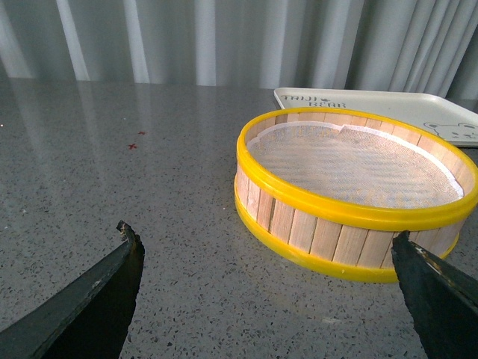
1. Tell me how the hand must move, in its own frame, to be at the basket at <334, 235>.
right 6.1 cm / down 7.2 cm / forward 9.1 cm
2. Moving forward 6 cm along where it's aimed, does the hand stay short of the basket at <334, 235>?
yes
